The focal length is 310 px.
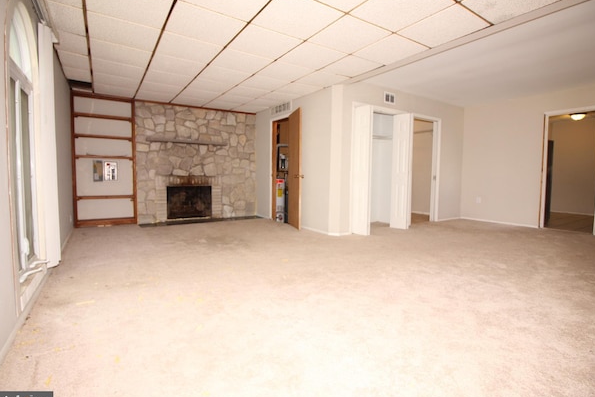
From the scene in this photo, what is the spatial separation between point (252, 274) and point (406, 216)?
3.67 m

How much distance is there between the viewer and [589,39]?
3.59 m

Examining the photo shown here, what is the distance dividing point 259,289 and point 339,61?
9.82ft

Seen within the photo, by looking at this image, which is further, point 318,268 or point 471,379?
point 318,268

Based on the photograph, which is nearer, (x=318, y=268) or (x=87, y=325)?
(x=87, y=325)

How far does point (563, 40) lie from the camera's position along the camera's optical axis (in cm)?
361

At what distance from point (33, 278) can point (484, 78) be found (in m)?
6.32

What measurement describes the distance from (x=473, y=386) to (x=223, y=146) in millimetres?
6669

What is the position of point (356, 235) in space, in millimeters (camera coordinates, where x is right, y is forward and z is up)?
(989, 5195, -620)

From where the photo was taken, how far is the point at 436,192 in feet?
22.2

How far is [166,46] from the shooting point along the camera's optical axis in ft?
12.0

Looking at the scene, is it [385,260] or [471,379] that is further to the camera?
[385,260]

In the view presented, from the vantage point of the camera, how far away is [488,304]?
238cm

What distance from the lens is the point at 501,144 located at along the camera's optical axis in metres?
6.62

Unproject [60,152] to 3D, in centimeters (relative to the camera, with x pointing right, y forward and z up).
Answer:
(-317, 425, 61)

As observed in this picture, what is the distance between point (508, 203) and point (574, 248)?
2.42 m

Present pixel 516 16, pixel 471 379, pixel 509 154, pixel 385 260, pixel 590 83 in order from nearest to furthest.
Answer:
pixel 471 379, pixel 516 16, pixel 385 260, pixel 590 83, pixel 509 154

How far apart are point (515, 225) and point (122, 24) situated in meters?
7.37

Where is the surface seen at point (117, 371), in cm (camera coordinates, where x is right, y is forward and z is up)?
(-89, 157, -86)

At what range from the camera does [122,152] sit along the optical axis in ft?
20.6

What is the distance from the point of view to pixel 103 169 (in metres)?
6.10

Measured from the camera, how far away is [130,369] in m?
1.58

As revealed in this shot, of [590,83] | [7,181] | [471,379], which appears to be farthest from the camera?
[590,83]
